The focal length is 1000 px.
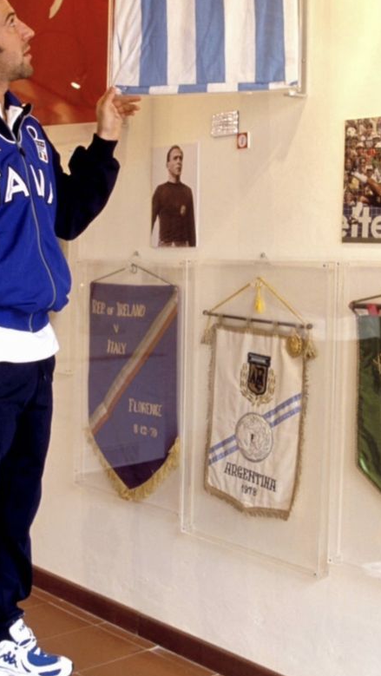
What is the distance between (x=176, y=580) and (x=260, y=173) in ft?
3.67

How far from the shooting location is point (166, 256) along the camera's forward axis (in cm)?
274

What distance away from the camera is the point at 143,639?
2842mm

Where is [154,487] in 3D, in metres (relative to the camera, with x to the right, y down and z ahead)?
(-0.10, 0.41, 2.78)

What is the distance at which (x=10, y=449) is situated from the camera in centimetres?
240

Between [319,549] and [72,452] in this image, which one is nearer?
[319,549]

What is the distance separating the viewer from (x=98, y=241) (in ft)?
9.75

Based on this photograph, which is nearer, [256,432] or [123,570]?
[256,432]

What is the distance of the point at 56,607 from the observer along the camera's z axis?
3.07 metres

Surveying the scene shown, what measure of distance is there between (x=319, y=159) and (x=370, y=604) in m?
1.00

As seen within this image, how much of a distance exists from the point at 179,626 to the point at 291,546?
1.69 feet

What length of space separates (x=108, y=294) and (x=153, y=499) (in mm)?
603

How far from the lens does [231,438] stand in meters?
2.54

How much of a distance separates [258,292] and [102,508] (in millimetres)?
917

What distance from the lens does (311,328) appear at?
2.34 m

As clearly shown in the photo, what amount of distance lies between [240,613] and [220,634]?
0.10 meters

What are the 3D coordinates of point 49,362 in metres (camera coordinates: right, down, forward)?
(-0.33, 0.06, 2.35)

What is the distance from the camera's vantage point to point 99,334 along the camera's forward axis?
296 cm

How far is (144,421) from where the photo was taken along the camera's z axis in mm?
2796

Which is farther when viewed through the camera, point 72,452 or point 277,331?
point 72,452

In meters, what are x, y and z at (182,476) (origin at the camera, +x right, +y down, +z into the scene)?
(-0.02, 0.37, 2.69)
